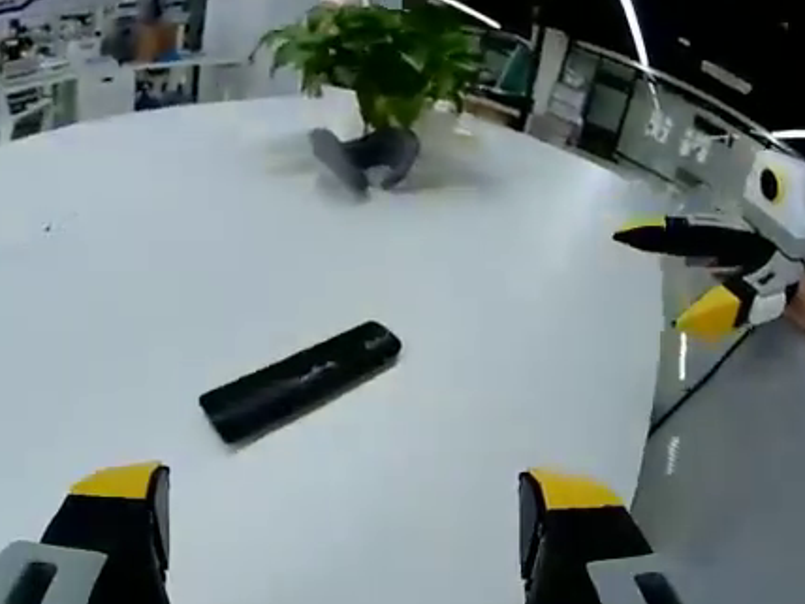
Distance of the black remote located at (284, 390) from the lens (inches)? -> 9.4
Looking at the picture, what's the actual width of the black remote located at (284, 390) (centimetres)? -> 3.8
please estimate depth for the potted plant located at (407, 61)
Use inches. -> 19.8
